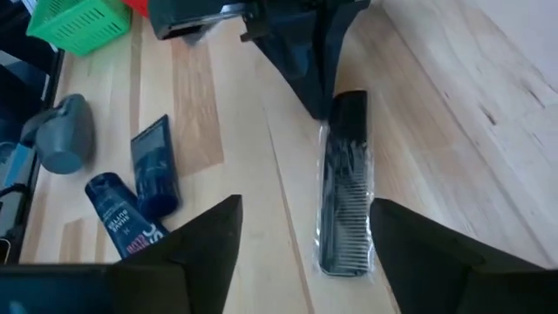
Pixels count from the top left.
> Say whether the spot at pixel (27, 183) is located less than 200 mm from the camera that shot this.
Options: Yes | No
No
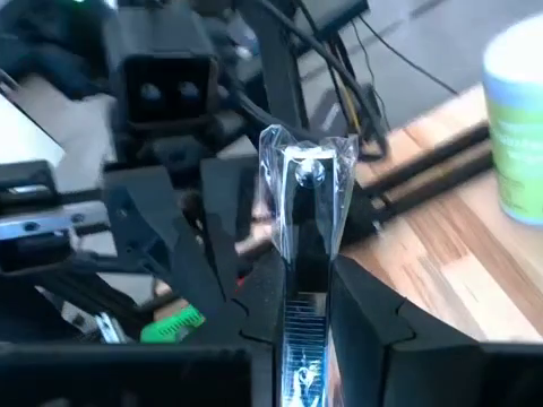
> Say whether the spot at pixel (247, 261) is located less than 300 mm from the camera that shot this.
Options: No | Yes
No
